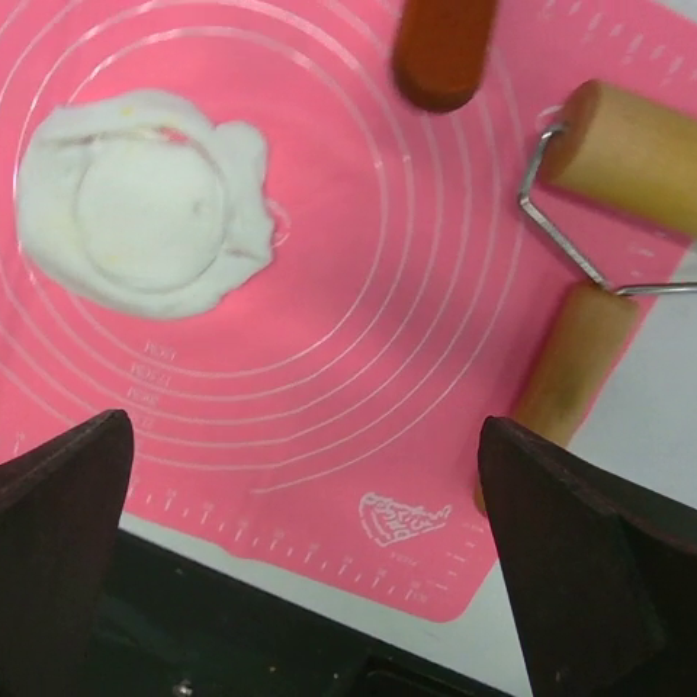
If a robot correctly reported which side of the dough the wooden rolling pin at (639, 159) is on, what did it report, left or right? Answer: Right.
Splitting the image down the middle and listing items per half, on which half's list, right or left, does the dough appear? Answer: Left.
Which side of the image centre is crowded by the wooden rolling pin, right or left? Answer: Right.
